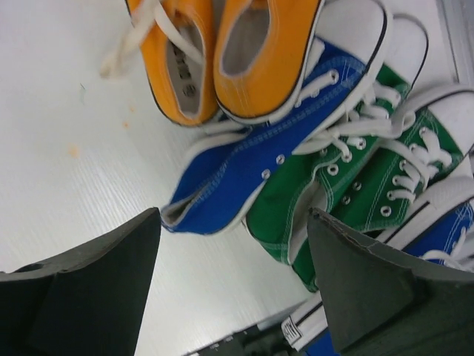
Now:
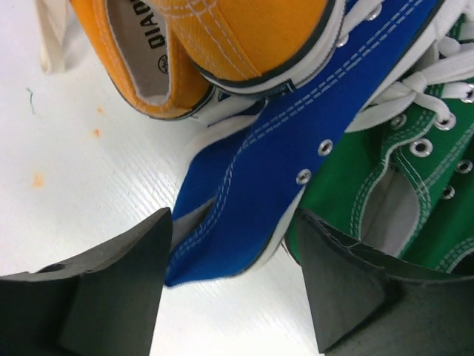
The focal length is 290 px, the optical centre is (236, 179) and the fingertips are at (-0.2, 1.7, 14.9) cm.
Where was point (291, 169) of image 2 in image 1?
[260, 168]
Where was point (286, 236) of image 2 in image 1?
[247, 214]
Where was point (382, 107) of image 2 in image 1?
[314, 143]
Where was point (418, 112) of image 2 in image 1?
[333, 149]
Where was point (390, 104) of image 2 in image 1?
[319, 142]
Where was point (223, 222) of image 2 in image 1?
[212, 197]
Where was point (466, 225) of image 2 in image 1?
[354, 219]
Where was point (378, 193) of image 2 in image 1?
[307, 194]
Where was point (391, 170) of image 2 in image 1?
[317, 181]
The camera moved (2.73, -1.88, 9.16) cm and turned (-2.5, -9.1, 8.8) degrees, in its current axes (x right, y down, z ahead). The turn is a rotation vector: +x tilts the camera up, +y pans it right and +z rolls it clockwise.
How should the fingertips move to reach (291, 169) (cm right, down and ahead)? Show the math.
In image 1: (260, 168)
Lens distortion: small
Corrected for the turn = (260, 168) rotated by (2.5, 9.1, -8.8) degrees = (304, 148)
Disparity in y = 148 - 169 = -21 px
Pixels from centre = 148 - 179 = -31 px
Depth = (focal length · move down - pixels from centre · move ahead) / disparity = (290 · (-1.88) - (-31) · 9.16) / (-21) = (-545.2 - (-283.96)) / (-21) = -261.24 / (-21) = 12.4 cm
Right of the camera = (x - centre x) · depth / focal length = (291 - 236) · 12.4 / 290 = 2.4 cm
Down from the camera = (y - centre y) · depth / focal length = (169 - 179) · 12.4 / 290 = -0.4 cm
From the fingertips = (right, down, depth) - fingertips = (2.4, -0.4, 12.4) - (-0.2, 1.7, 14.9) = (2.6, -2.1, -2.5) cm
Between the fingers? no
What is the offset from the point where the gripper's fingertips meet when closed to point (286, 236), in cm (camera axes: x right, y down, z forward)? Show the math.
In image 1: (247, 214)
Lens distortion: small
Corrected for the turn = (247, 214) rotated by (2.5, 9.1, -8.8) degrees = (298, 196)
Disparity in y = 196 - 236 = -40 px
Pixels from centre = 196 - 179 = 17 px
Depth = (focal length · move down - pixels from centre · move ahead) / disparity = (290 · (-1.88) - 17 · 9.16) / (-40) = (-545.2 - 155.72) / (-40) = -700.92 / (-40) = 17.5 cm
Right of the camera = (x - centre x) · depth / focal length = (286 - 236) · 17.5 / 290 = 3.0 cm
Down from the camera = (y - centre y) · depth / focal length = (236 - 179) · 17.5 / 290 = 3.4 cm
From the fingertips = (right, down, depth) - fingertips = (3.0, 3.4, 17.5) - (-0.2, 1.7, 14.9) = (3.2, 1.7, 2.6) cm
Between the fingers? no
